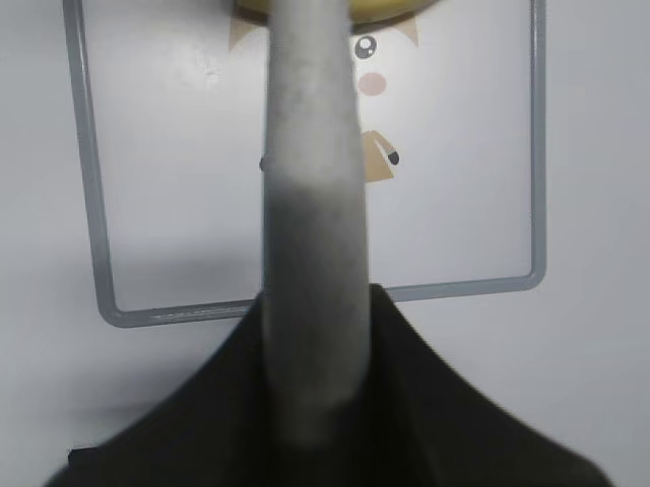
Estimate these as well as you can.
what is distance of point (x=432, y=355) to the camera 87 millimetres
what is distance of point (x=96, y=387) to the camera 248 millimetres
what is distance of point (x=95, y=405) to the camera 249 millimetres
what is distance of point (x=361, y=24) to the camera 233 millimetres
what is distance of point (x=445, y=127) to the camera 244 millimetres
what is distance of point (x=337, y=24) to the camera 86 millimetres
